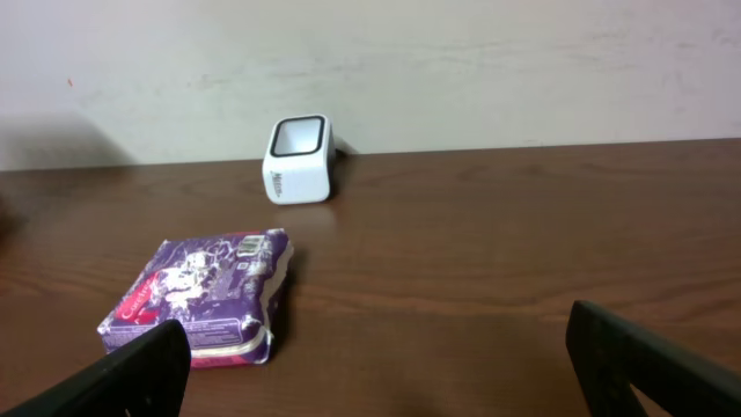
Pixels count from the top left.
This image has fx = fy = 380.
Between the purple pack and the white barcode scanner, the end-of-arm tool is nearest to the purple pack.
